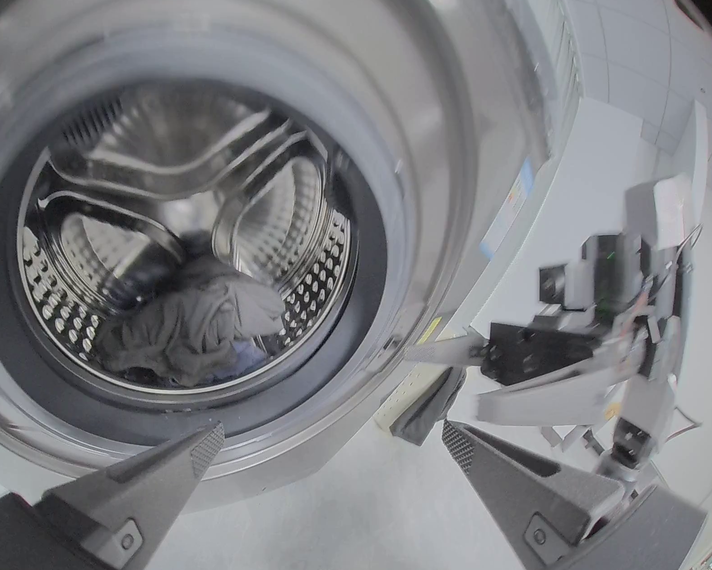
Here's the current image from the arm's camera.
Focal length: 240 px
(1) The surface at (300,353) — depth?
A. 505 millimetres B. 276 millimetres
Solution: B.
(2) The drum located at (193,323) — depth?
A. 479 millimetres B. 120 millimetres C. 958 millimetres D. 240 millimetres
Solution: D.
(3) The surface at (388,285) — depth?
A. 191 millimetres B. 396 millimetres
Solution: A.
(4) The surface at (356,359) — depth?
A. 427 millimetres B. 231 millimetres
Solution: B.
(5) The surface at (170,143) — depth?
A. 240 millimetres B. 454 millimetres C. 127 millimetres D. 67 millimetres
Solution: A.
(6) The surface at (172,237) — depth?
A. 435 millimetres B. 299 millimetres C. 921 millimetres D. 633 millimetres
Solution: B.
